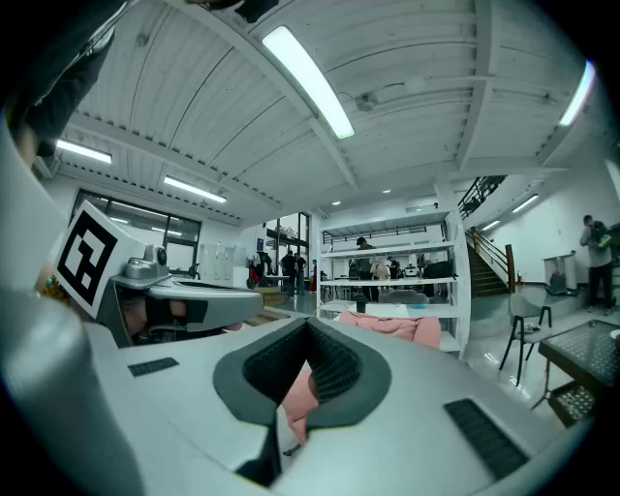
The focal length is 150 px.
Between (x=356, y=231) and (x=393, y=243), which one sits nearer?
(x=356, y=231)

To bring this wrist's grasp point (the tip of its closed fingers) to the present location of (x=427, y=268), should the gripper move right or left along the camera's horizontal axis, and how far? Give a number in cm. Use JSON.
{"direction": "right", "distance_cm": 147.8}

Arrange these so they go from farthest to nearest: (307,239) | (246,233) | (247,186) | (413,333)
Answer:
1. (307,239)
2. (246,233)
3. (247,186)
4. (413,333)

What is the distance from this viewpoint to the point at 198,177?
232.4 cm

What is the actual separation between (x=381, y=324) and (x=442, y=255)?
2147mm

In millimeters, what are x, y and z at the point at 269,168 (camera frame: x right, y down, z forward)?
(-661, -1331, 2323)

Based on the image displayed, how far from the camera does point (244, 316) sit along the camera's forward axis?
117 millimetres

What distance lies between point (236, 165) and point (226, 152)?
1.049 ft

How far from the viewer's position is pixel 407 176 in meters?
2.160

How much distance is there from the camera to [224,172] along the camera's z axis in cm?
231.6

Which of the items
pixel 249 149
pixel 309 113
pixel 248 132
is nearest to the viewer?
pixel 309 113

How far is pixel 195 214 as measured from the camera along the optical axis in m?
3.551

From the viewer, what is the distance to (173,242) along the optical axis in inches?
126.36

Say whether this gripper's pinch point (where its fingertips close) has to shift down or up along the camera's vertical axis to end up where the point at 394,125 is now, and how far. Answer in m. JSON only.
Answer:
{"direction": "up", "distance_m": 1.560}

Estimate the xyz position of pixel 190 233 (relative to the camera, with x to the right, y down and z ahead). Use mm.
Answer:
(-3417, -328, 3595)

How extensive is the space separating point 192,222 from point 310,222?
4.290 meters

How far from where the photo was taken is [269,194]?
320.3cm

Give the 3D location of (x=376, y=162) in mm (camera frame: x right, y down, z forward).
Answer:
(1126, -1374, 2118)

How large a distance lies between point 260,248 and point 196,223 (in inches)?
89.12

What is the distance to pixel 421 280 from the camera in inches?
56.65

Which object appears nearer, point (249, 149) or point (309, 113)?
point (309, 113)

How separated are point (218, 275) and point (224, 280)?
0.213 metres

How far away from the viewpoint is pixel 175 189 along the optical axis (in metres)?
2.637

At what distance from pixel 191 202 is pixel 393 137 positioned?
477.8 cm

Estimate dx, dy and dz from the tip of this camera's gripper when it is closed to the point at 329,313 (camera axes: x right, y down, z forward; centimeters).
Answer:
(31.6, 92.1, 187.1)

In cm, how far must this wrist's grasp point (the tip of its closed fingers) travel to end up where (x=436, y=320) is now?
96.1

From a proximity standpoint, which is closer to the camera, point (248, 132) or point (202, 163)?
point (248, 132)
